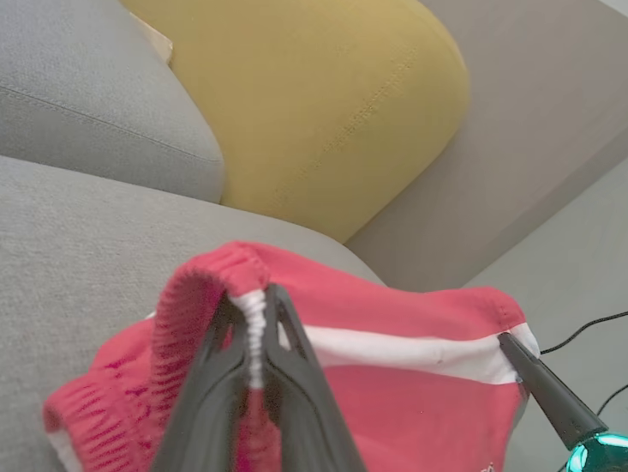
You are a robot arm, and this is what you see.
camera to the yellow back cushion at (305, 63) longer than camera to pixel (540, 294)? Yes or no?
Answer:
No
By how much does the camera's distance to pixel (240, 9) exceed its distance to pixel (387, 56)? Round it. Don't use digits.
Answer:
Twelve centimetres
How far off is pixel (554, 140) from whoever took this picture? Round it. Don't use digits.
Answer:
Seventy-eight centimetres
